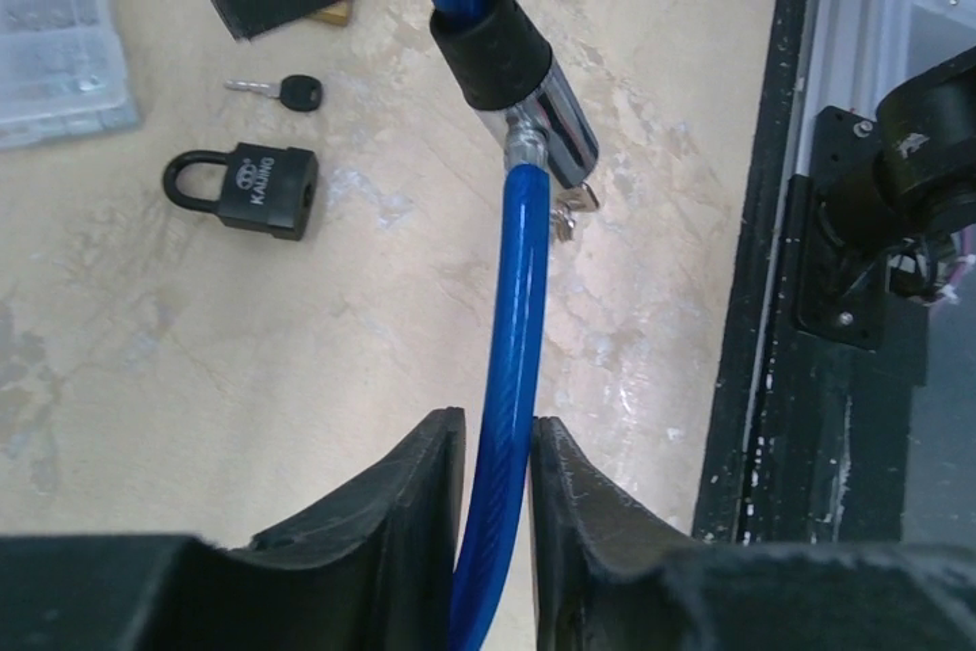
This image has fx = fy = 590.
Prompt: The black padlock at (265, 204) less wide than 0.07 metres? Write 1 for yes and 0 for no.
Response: 1

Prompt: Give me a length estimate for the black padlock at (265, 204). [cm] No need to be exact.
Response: roughly 9 centimetres

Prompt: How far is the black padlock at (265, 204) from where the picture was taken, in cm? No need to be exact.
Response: roughly 35 centimetres

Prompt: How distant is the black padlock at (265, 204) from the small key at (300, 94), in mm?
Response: roughly 96 millimetres

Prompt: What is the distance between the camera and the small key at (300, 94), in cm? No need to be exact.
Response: roughly 40 centimetres

